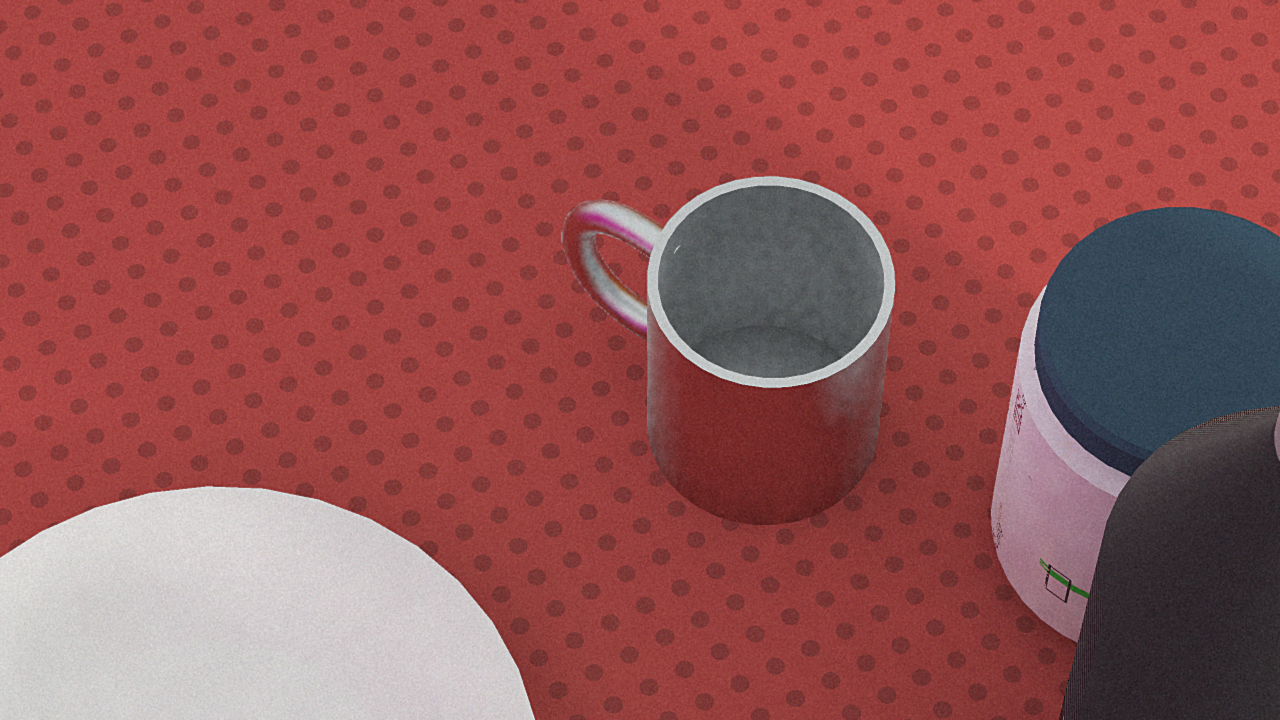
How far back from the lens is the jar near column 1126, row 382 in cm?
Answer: 94.5 cm
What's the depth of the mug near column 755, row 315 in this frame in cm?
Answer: 107.9 cm
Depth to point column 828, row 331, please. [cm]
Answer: 107.3 cm
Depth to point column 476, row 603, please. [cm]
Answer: 101.6 cm
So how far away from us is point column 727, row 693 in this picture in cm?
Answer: 102.6 cm
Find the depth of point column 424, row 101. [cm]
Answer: 113.1 cm
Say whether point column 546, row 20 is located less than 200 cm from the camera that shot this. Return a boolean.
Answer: true
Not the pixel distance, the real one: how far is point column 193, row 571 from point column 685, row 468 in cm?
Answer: 14.6 cm
